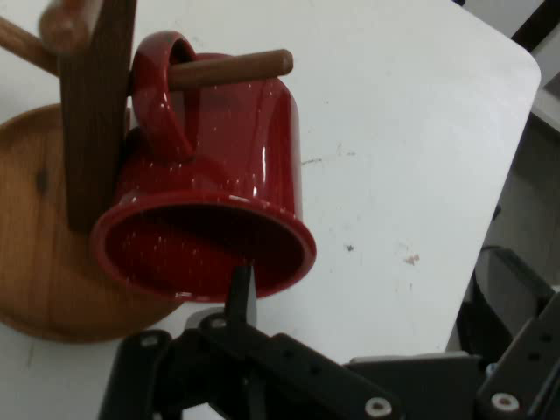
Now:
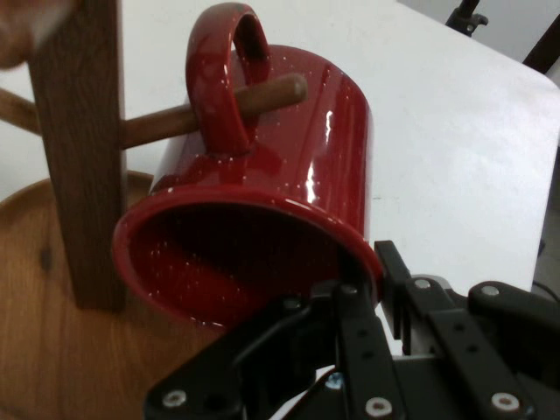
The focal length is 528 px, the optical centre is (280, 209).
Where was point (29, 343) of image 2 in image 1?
[24, 256]
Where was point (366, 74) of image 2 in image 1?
[357, 32]
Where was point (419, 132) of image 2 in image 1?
[400, 95]
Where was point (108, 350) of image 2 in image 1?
[96, 268]
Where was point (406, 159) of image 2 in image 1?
[385, 120]
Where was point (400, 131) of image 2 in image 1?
[383, 92]
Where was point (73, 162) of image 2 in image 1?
[82, 102]
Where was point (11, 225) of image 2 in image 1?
[11, 147]
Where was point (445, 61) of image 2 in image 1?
[435, 27]
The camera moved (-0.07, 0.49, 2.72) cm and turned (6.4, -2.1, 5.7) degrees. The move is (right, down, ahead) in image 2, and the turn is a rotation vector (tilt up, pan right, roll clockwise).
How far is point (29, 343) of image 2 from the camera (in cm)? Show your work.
Same point in image 1: (24, 256)
Lens distortion: small
Without the rotation = (24, 256) rotated by (-6.4, 2.1, -5.7) degrees = (52, 339)
Shift in x = 52 - 29 = 23 px
Pixels from centre = 52 - 280 = -228 px
Depth = (focal length · move right - pixels from centre · move ahead) / shift = (528 · (-0.07) - (-228) · 2.72) / 23 = (-36.96 - (-620.16)) / 23 = 583.2 / 23 = 25.4 cm
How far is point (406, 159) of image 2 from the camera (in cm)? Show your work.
Same point in image 1: (385, 120)
Lens distortion: small
Without the rotation = (385, 120) rotated by (-6.4, 2.1, -5.7) degrees = (397, 168)
Shift in x = 397 - 406 = -9 px, too small to triangulate
Depth ≈ 40.0 cm
